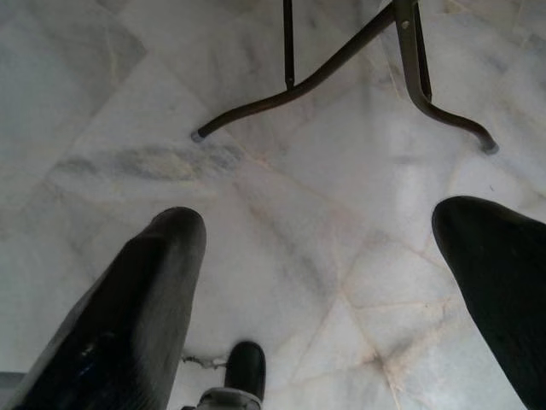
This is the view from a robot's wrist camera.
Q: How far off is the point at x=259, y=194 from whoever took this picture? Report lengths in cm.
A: 71.2 centimetres.
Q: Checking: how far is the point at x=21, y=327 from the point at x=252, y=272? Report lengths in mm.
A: 448 millimetres.
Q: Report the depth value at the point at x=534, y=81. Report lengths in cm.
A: 81.9 centimetres.
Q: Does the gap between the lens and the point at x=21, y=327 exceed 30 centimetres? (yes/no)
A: Yes.
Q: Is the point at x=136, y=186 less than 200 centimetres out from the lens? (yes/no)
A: Yes.
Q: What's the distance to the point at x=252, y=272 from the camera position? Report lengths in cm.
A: 67.2 centimetres.
